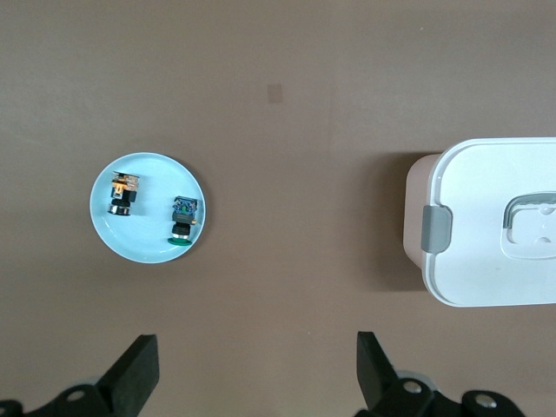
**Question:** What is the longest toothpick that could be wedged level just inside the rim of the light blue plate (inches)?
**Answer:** ~6.8 inches

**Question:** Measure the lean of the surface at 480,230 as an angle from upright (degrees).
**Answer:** ~90°

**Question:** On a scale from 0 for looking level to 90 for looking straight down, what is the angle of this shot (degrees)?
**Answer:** ~80°

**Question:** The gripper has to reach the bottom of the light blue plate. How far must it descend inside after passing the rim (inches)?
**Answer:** ~0.6 inches

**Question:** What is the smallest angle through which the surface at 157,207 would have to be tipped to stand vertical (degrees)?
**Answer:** ~89°

